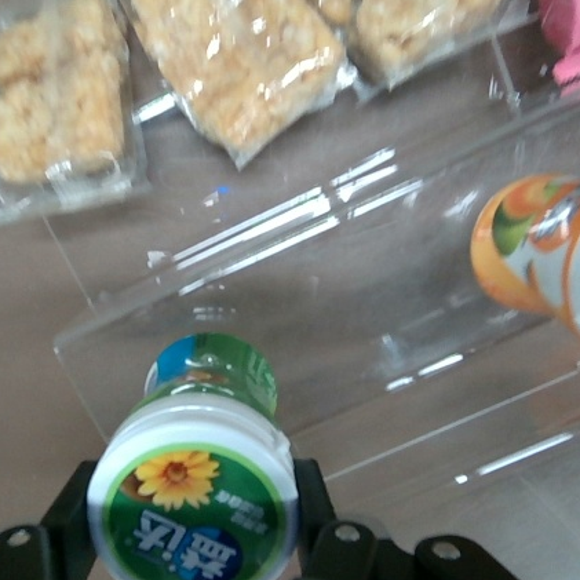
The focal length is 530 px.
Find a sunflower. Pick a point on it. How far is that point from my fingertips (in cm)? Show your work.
Where the fingertips would meet: at (202, 480), depth ≈ 15.5 cm
Sunflower: at (177, 477), depth ≈ 13.1 cm
Forward = object depth − fingertip depth = 13.1 − 15.5 = -2.4 cm
Right of the fingertips ≈ -0.5 cm
Down from the fingertips ≈ -0.9 cm
Distance = √(forward² + right² + down²) = √((-2.4)² + (-0.5)² + (-0.9)²) = 2.6 cm
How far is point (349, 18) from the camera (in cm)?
23.1
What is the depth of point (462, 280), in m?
0.288
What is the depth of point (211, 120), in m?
0.237
